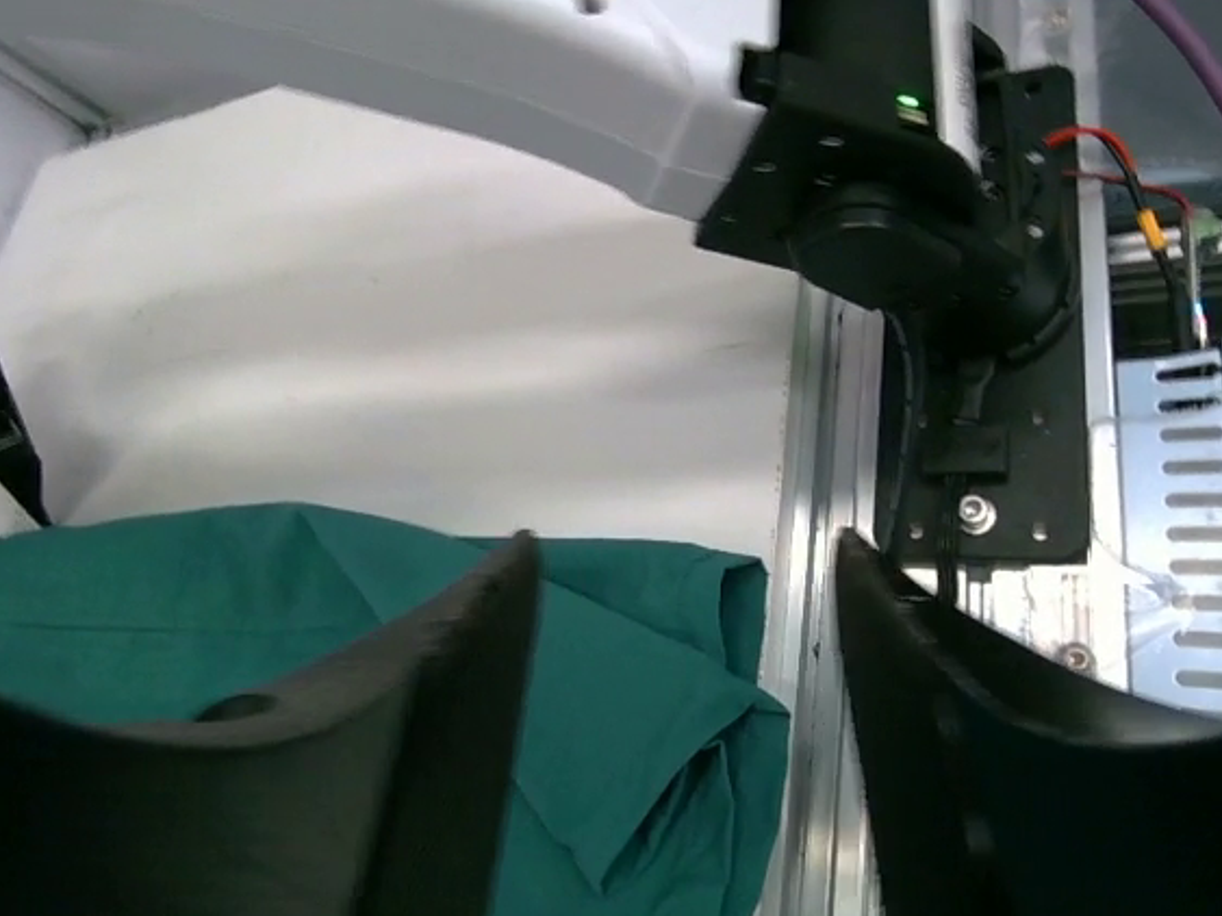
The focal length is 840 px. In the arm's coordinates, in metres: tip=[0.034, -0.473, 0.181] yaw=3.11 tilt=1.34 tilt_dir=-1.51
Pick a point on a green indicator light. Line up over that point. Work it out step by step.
Green indicator light: at (906, 103)
Spot straight below the gripper: (872, 690)
Gap right in the picture ≈ 0.050 m
Gap up in the picture ≈ 0.106 m
Picture right, in the arm's axes = (cos(yaw), sin(yaw)) = (cos(3.11), sin(3.11)) = (-1.000, 0.032)
Picture up, in the arm's axes = (-sin(yaw), cos(yaw)) = (-0.032, -1.000)
Move = gap right * picture right + gap up * picture up = 0.050 * (-1.000, 0.032) + 0.106 * (-0.032, -1.000) = (-0.053, -0.104) m
New position = tip + move = (0.034, -0.473) + (-0.053, -0.104) = (-0.019, -0.577) m
Distance to move = sqrt((-0.053)^2 + (-0.104)^2) = 0.117 m
Lined up before moving (within 0.02 m)? 0.117 >= 0.02, so no
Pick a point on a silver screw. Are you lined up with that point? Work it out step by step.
Silver screw: at (979, 511)
Spot straight below the gripper: (872, 690)
Gap right in the picture ≈ 0.045 m
Gap up in the picture ≈ 0.051 m
Picture right, in the arm's axes = (cos(yaw), sin(yaw)) = (cos(3.11), sin(3.11)) = (-1.000, 0.032)
Picture up, in the arm's axes = (-sin(yaw), cos(yaw)) = (-0.032, -1.000)
Move = gap right * picture right + gap up * picture up = 0.045 * (-1.000, 0.032) + 0.051 * (-0.032, -1.000) = (-0.047, -0.050) m
New position = tip + move = (0.034, -0.473) + (-0.047, -0.050) = (-0.013, -0.523) m
Distance to move = sqrt((-0.047)^2 + (-0.050)^2) = 0.069 m
Lined up (within 0.02 m)? 0.069 >= 0.02, so no
